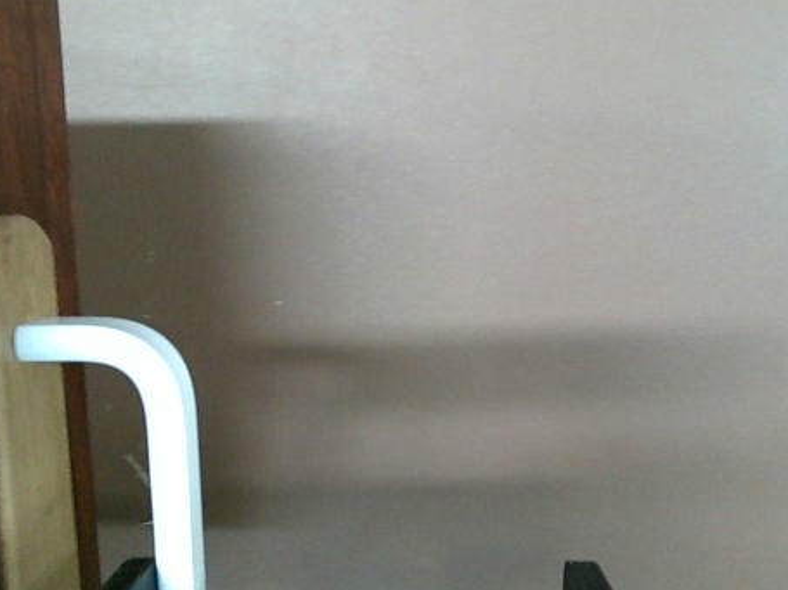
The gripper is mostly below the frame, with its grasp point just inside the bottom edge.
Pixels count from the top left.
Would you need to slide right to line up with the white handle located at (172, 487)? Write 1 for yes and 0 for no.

0

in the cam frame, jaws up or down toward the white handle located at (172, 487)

up

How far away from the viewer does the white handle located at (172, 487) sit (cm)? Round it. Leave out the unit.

14

